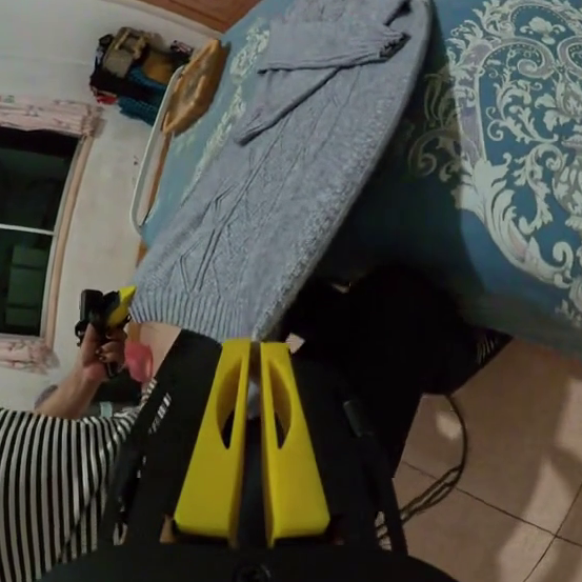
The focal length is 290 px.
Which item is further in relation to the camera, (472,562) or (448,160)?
(472,562)

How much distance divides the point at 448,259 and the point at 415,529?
1.071m

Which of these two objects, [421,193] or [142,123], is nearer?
[421,193]

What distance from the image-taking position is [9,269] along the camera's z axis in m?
3.031

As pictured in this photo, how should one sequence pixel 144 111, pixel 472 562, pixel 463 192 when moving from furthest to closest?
pixel 144 111
pixel 472 562
pixel 463 192

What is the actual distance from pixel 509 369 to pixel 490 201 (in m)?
0.745

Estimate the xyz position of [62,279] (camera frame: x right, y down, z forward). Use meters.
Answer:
(-3.077, -0.299, 3.296)

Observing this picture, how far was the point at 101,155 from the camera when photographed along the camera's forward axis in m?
3.561

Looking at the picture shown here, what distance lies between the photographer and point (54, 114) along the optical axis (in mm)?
2941

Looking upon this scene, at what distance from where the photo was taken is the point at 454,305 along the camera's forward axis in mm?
477

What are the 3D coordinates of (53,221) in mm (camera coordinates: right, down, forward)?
(-3323, -1179, 3367)

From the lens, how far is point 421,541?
32.02 inches

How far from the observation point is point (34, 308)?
3.216 metres

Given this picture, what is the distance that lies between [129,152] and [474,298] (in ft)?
15.501

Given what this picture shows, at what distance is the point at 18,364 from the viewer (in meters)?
2.852

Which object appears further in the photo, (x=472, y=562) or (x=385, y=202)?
(x=472, y=562)

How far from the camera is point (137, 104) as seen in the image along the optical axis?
3.387 metres

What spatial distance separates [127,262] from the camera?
3765 mm

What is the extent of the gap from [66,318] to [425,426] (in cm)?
427.9

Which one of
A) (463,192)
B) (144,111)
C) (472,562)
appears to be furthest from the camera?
(144,111)

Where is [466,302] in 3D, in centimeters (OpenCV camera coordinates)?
(30.1, 0.8, 46.6)

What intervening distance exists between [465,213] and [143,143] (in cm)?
465.1

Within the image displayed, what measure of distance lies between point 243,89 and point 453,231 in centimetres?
97.9
